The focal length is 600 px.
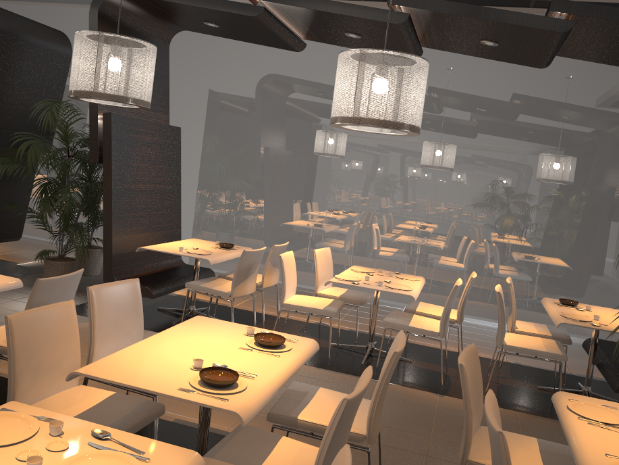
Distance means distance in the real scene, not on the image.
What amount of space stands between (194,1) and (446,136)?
3786 millimetres

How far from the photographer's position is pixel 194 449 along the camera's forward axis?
347 centimetres

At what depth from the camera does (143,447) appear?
6.29 ft

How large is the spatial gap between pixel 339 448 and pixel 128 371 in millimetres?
930

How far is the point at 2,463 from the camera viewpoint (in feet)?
5.64

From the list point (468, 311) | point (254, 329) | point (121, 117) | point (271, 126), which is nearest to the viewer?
point (254, 329)

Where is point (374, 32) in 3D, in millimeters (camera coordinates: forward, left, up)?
(5280, -590, 1800)

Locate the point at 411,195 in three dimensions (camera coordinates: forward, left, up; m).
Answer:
(7.83, -1.33, 0.48)

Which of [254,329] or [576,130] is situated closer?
[254,329]

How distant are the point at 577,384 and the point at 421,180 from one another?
313 centimetres

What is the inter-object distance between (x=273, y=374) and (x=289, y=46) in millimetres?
4346

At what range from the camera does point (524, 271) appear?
7524 millimetres

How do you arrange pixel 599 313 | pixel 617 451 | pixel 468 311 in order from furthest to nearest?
pixel 468 311 → pixel 599 313 → pixel 617 451

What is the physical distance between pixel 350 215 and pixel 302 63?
7.18ft

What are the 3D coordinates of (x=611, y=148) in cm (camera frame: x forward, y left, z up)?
(717, -362, 101)

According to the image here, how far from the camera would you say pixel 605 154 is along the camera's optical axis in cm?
719

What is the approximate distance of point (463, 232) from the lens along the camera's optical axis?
769 cm

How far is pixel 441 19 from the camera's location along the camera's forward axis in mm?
4928

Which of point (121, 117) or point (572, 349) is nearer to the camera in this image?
point (121, 117)

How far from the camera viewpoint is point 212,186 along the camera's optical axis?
8.56m

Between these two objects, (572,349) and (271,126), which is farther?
(271,126)

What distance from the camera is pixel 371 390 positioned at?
190 inches

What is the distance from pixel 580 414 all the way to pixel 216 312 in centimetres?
442
